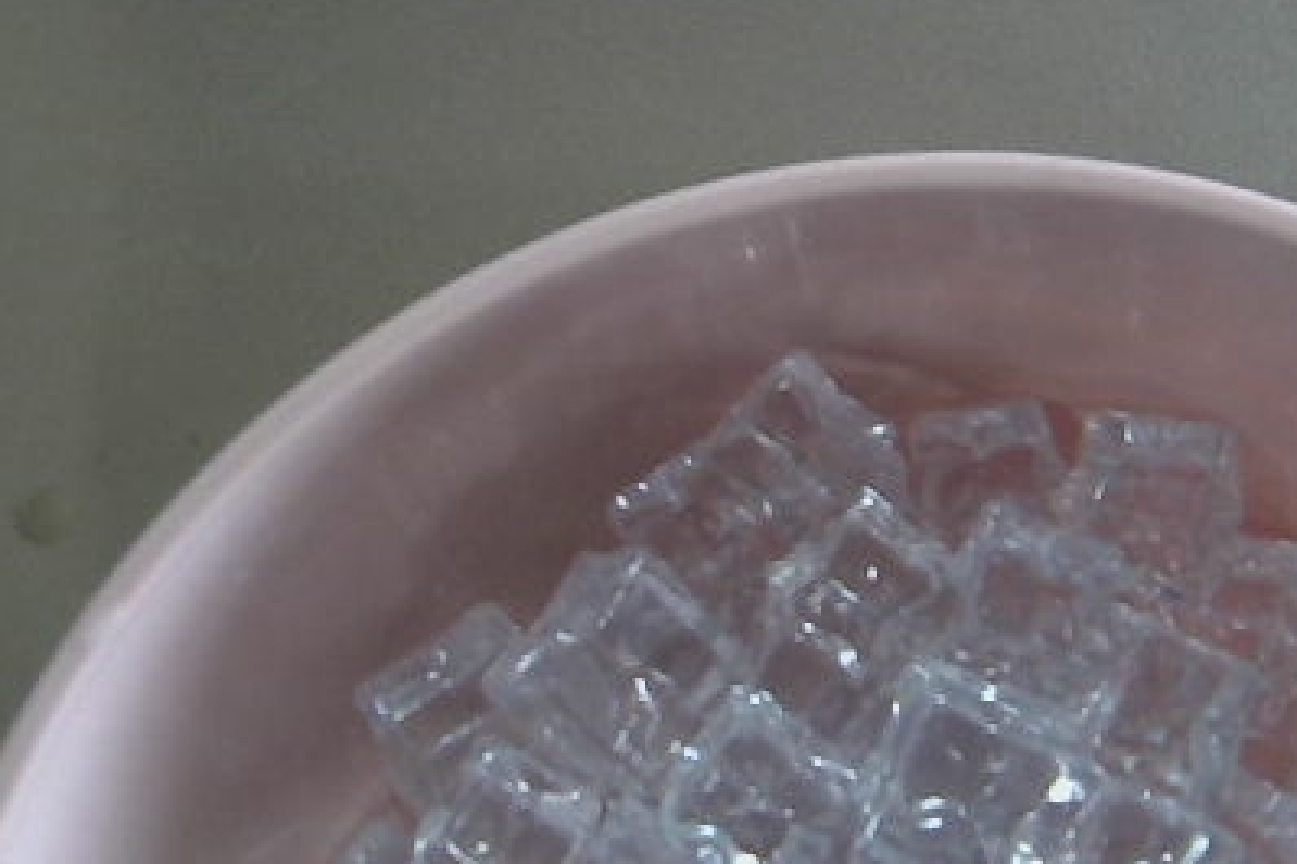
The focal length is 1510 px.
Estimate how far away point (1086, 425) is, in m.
0.201
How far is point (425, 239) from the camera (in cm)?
24.5
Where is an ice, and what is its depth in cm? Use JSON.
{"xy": [985, 454], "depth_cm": 20.2}
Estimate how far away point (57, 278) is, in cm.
24.5
